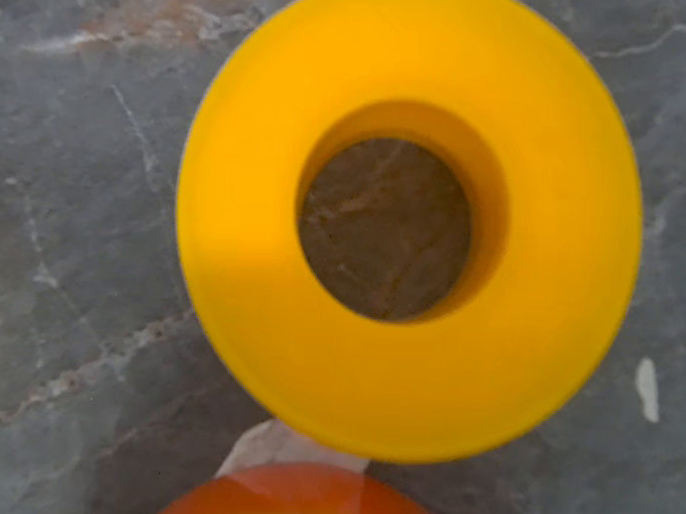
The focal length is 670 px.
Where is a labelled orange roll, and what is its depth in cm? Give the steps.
Location: (419, 57)
Edge pixels: (176, 217), (640, 217)
Apparent size = 640 − 176 = 464 px
Actual size ≈ 5.8 cm
Distance = focal length × actual size / apparent size = 670 × 5.8 / 464 = 8.4 cm
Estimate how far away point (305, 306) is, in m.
0.08
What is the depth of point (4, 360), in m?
0.11
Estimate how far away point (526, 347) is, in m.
0.08
